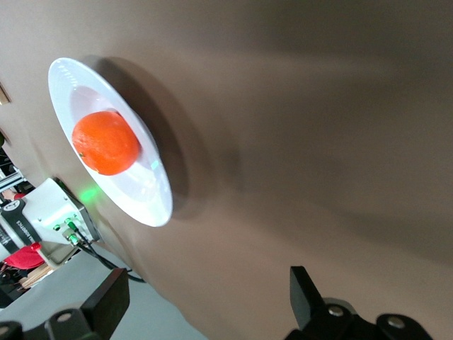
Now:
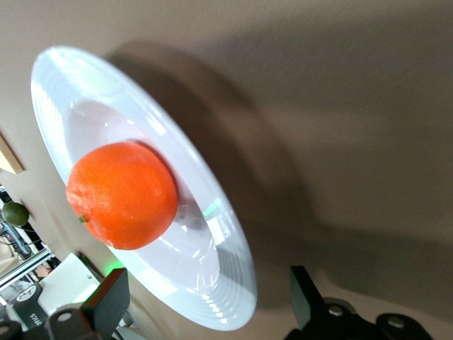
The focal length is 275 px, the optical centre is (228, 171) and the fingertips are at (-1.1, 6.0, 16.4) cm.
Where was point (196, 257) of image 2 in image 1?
[146, 185]
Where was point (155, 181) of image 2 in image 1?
[125, 139]
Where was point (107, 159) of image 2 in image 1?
[98, 122]
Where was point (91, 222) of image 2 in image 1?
[86, 157]
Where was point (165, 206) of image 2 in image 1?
[130, 153]
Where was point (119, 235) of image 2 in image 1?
[102, 166]
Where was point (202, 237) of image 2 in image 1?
[149, 173]
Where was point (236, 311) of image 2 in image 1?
[163, 214]
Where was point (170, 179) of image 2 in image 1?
[134, 138]
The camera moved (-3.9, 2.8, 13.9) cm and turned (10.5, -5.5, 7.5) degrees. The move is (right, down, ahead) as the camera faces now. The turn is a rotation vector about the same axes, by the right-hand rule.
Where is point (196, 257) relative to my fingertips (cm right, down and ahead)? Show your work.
In image 1: (146, 185)
Lens distortion: small
Without the rotation = (146, 185) rotated by (-10.5, 5.5, -7.5) degrees = (178, 245)
Disparity in x = 178 − 196 = -18 px
Pixels from centre = 178 − 228 = -50 px
Depth = (focal length × move right − pixels from centre × move ahead) / disparity = (275 × (-3.9) − (-50) × 13.9) / (-18) = (-1072.5 − (-695)) / (-18) = -377.5 / (-18) = 21.0 cm
Right of the camera = (x − centre x) × depth / focal length = (196 − 228) × 21.0 / 275 = -2.4 cm
Down from the camera = (y − centre y) × depth / focal length = (257 − 171) × 21.0 / 275 = 6.6 cm
From the fingertips = (right, down, depth) − fingertips = (-2.4, 6.6, 21.0) − (-1.1, 6.0, 16.4) = (-1.3, 0.6, 4.6) cm
Would closing now pinch that exact spot? no
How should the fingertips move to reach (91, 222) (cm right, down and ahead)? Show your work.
In image 1: (86, 157)
Lens distortion: small
Without the rotation = (86, 157) rotated by (-10.5, 5.5, -7.5) degrees = (119, 224)
Disparity in x = 119 − 91 = 28 px
Pixels from centre = 119 − 228 = -109 px
Depth = (focal length × move right − pixels from centre × move ahead) / disparity = (275 × (-3.9) − (-109) × 13.9) / 28 = (-1072.5 − (-1515.1)) / 28 = 442.6 / 28 = 15.8 cm
Right of the camera = (x − centre x) × depth / focal length = (91 − 228) × 15.8 / 275 = -7.9 cm
Down from the camera = (y − centre y) × depth / focal length = (222 − 171) × 15.8 / 275 = 2.9 cm
From the fingertips = (right, down, depth) − fingertips = (-7.9, 2.9, 15.8) − (-1.1, 6.0, 16.4) = (-6.8, -3.1, -0.6) cm
Would closing now pinch that exact spot? no
